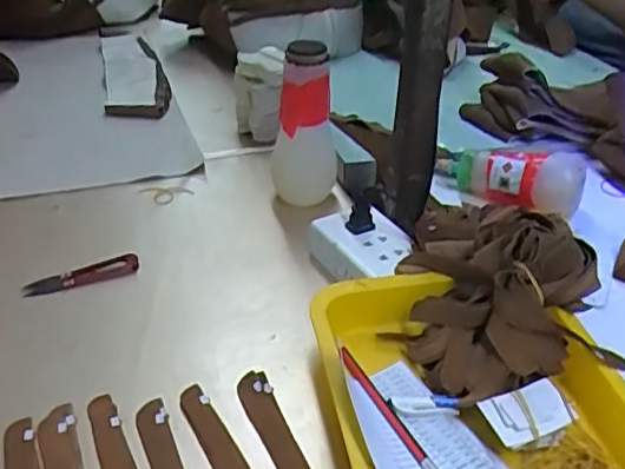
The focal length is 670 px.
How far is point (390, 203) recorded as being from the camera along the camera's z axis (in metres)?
0.63

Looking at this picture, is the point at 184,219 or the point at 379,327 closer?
the point at 379,327

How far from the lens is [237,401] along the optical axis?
494 mm

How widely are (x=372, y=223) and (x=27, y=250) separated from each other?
35.9 cm

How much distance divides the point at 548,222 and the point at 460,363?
0.606 ft

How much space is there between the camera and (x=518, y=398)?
1.492 feet

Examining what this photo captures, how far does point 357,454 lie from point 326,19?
735mm

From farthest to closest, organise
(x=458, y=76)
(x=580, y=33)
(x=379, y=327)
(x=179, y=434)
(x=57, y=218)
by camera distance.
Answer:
(x=580, y=33) > (x=458, y=76) > (x=57, y=218) > (x=379, y=327) > (x=179, y=434)

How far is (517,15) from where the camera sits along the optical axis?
1165 mm

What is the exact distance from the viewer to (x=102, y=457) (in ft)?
1.48

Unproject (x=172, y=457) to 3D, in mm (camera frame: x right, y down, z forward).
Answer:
(-95, 152, 453)

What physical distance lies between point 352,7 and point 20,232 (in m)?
0.61

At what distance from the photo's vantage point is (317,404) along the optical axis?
488 mm

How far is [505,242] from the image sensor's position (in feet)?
1.70

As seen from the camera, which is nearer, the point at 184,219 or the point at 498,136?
the point at 184,219

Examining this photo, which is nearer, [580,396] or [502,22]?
[580,396]

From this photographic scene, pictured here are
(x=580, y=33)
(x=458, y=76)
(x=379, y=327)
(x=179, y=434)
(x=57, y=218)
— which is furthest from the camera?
(x=580, y=33)

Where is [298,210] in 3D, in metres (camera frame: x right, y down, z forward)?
(-0.014, -0.026, 0.711)

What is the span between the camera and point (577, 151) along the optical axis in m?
0.82

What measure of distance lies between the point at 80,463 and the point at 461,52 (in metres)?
0.81

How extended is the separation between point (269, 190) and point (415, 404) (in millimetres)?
341

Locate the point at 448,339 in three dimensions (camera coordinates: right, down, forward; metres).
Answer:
(0.101, 0.078, 0.495)

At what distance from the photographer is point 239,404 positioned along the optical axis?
491 mm
